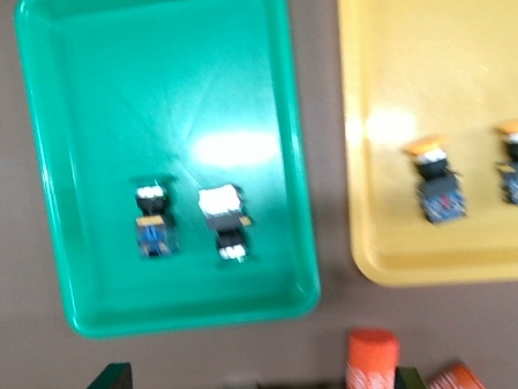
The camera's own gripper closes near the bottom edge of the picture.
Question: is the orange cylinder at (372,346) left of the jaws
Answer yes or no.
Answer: no

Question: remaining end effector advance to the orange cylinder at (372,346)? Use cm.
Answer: 25.5 centimetres

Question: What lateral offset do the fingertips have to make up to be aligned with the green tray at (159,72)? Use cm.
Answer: left 12.1 centimetres

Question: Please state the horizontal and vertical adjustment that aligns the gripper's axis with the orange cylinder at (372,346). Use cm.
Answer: right 8.5 centimetres; down 9.7 centimetres

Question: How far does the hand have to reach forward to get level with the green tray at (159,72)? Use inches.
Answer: 11.5 inches

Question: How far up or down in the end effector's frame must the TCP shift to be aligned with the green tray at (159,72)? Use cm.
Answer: up 16.7 centimetres

